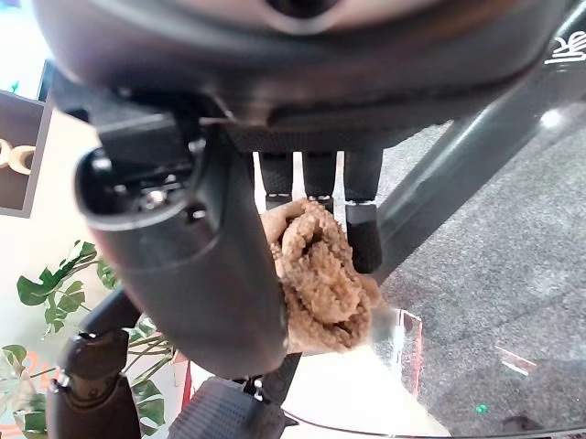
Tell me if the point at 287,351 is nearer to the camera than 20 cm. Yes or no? Yes
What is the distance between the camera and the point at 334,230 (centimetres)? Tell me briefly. That's 12.9 cm.
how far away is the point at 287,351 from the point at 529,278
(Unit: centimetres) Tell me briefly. I'd say 56.4 cm.
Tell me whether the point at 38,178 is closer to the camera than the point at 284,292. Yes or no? No
